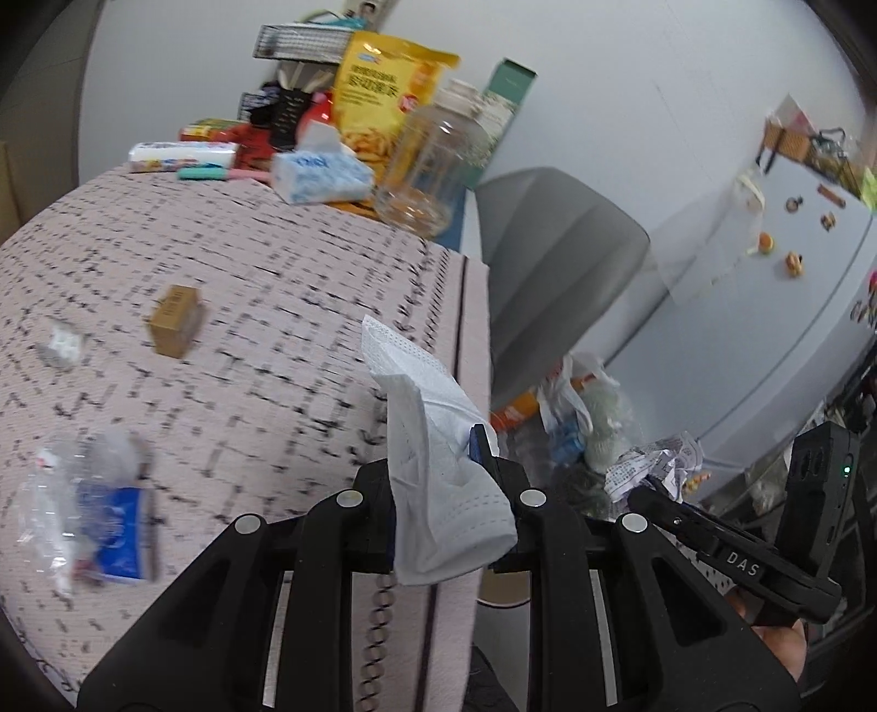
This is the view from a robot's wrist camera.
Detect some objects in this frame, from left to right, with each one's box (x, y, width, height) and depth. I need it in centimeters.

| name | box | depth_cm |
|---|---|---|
| small brown box | [148, 285, 54, 74] | 17.6 |
| metal wire basket | [237, 92, 41, 29] | 56.1 |
| tissue pack | [271, 151, 103, 53] | 36.7 |
| yellow snack bag | [333, 31, 126, 186] | 44.4 |
| clear plastic jar | [374, 80, 115, 159] | 42.7 |
| green box | [465, 59, 72, 130] | 57.6 |
| gray chair | [476, 168, 173, 241] | 70.2 |
| white plastic bag | [536, 354, 57, 80] | 98.5 |
| blue packet | [549, 414, 36, 51] | 91.7 |

